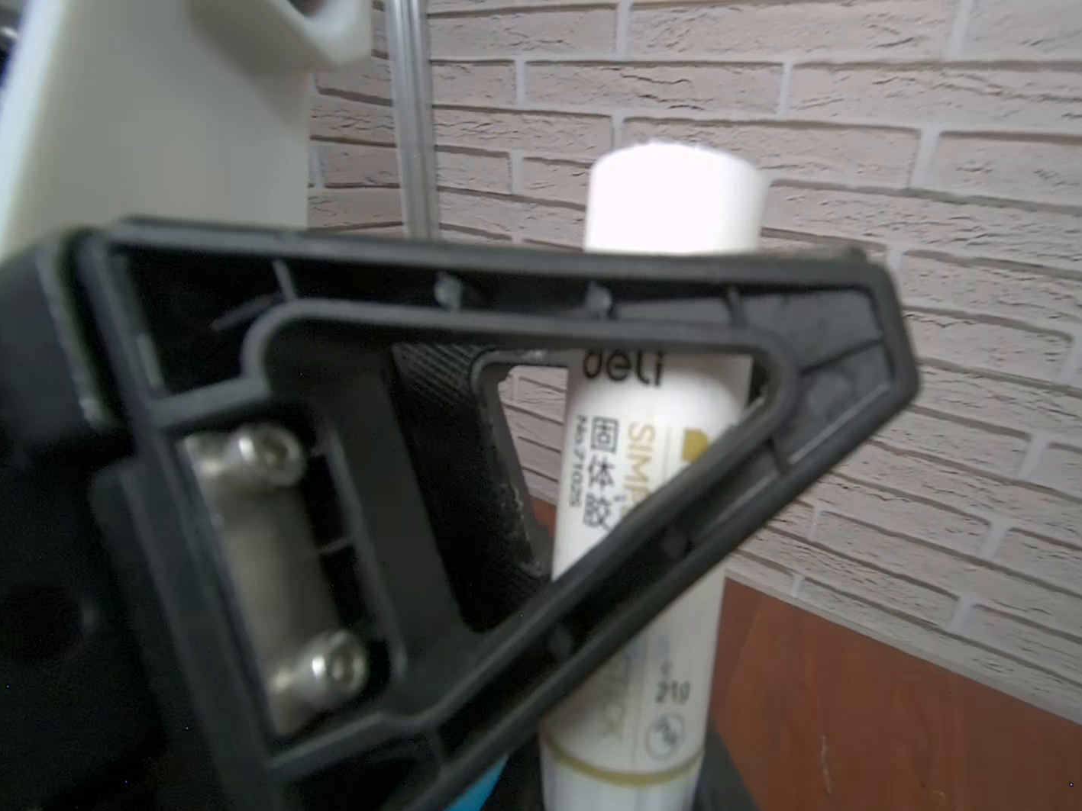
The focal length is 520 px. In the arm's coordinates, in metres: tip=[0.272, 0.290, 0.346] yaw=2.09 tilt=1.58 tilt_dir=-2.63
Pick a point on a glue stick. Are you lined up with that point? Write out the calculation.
Glue stick: pixel (620, 428)
Where the gripper would land if lowered straight down: (609, 740)
Gap right in the image ≈ -0.002 m
Gap up in the image ≈ -0.006 m, after correcting for the viewing angle (in raw pixels, the point is above the landing spot)
Image right, in the arm's axes = (cos(yaw), sin(yaw)) = (cos(2.09), sin(2.09)) = (-0.496, 0.868)
Image up, in the arm's axes = (-sin(yaw), cos(yaw)) = (-0.868, -0.496)
Move = gap right × image right + gap up × image up = -0.002 × (-0.496, 0.868) + (-0.006) × (-0.868, -0.496) = (0.006, 0.001) m
Goal = tip + move = (0.272, 0.290) + (0.006, 0.001) = (0.278, 0.291) m
Distance to move = √(0.006² + 0.001²) = 0.006 m
Lined up (within 0.02 m)? 0.006 < 0.02, so yes
